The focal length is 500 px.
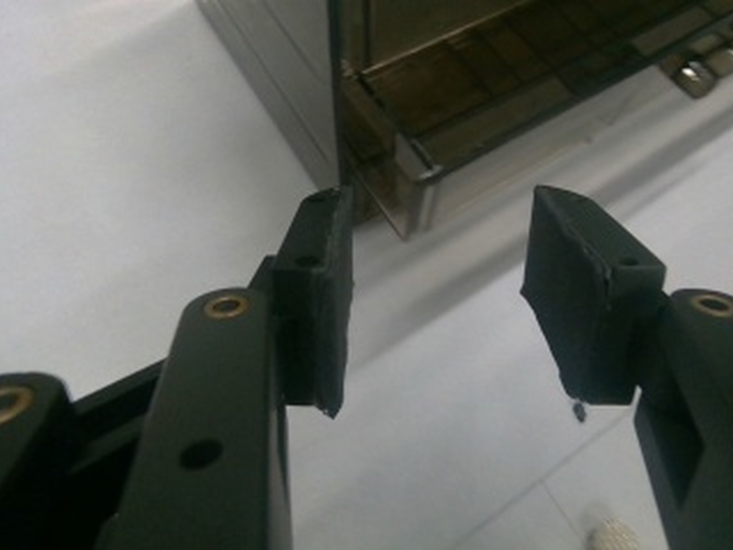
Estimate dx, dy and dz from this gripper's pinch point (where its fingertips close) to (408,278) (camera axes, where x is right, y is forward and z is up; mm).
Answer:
(1, 66, -6)

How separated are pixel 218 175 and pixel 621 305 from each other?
15.5 cm

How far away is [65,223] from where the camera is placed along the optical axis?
0.18 metres

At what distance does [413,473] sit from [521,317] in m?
0.06

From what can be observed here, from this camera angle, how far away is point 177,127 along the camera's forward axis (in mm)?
196

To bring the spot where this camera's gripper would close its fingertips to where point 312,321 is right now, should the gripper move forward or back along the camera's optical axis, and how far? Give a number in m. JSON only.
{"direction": "back", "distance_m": 0.032}

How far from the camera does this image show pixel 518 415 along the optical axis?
6.10 inches

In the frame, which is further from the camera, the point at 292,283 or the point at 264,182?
the point at 264,182

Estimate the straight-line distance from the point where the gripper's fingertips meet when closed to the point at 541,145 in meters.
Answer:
0.05

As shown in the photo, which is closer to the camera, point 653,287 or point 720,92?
point 653,287

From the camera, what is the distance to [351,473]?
14.9 cm

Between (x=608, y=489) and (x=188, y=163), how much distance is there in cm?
18.1

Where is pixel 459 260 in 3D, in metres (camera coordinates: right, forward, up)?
(0.033, 0.175, 0.005)

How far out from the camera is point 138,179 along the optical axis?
18.7 cm

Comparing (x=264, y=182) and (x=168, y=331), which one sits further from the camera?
(x=264, y=182)

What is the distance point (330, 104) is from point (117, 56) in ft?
0.44

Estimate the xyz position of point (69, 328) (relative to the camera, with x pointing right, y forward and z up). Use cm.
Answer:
(-9.3, 16.5, -1.7)

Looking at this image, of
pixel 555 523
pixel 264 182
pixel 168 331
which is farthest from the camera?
pixel 264 182

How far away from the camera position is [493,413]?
155 mm

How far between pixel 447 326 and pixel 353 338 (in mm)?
32

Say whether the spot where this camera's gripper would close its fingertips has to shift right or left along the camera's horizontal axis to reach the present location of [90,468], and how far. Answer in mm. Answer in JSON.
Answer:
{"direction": "left", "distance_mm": 44}

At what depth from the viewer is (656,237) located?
0.18m

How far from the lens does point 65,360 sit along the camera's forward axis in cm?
16.1

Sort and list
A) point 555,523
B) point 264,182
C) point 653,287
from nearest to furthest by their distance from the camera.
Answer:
point 653,287, point 555,523, point 264,182

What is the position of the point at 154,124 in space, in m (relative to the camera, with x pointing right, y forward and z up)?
(-0.080, 0.196, 0.057)

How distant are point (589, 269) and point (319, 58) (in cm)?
7.7

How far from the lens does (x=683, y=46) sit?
0.13 m
